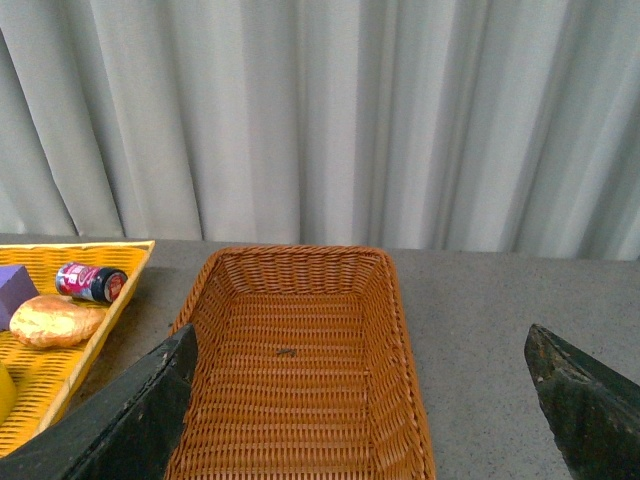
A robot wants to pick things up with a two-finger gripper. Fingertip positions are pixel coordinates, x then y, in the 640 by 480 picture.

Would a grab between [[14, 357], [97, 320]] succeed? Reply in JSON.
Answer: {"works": false, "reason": "slips"}

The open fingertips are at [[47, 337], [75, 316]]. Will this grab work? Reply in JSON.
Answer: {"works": false, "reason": "too_narrow"}

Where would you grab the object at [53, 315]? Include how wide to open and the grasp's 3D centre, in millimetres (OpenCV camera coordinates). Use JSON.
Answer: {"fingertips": [[33, 347], [78, 302]], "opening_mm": 80, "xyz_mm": [-310, 93, 465]}

